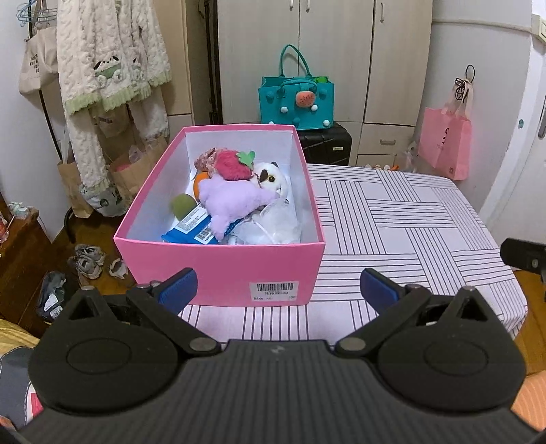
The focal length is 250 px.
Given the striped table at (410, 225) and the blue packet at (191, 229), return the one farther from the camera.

The striped table

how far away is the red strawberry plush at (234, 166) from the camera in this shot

About 343 mm

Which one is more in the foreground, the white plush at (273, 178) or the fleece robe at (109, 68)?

The white plush

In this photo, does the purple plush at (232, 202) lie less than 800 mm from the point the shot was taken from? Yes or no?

Yes

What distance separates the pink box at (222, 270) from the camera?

About 234 mm

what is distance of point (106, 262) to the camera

About 1094 mm

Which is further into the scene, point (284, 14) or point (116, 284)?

Point (116, 284)

